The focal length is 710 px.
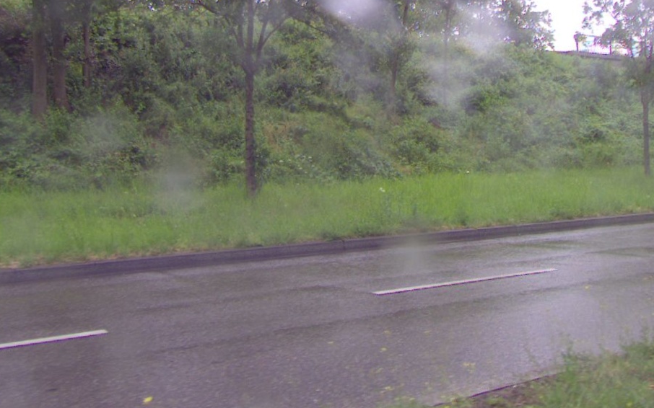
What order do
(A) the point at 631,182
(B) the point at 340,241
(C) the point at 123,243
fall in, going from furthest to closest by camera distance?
(A) the point at 631,182, (B) the point at 340,241, (C) the point at 123,243

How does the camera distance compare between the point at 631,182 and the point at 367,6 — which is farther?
the point at 631,182

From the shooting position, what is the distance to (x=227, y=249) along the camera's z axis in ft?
33.6

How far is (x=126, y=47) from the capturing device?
21.1 meters

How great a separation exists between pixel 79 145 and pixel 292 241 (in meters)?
8.51

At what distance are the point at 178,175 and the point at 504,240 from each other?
7.52 meters

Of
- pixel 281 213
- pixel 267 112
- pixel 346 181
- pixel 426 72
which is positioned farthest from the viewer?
pixel 426 72

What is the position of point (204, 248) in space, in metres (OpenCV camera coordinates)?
(-1.74, 0.61, 10.08)

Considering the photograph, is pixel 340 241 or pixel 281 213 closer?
pixel 340 241

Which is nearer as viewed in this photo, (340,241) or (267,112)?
(340,241)

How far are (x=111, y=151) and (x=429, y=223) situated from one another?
804cm

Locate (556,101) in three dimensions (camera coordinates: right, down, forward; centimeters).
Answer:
(963, -424, 3088)

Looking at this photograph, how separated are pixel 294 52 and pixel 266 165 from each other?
9.11m

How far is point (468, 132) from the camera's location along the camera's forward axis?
25.3 meters

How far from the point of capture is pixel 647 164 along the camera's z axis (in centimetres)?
2421

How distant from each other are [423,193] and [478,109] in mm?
10756

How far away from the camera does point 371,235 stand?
11.9m

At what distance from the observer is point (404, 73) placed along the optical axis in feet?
97.5

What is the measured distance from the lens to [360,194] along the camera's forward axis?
16.0m

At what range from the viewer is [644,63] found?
77.8ft

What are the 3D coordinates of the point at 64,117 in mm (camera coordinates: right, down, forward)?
(-6822, -2115, 17832)

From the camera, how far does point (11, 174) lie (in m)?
14.8

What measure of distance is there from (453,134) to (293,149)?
24.8 ft
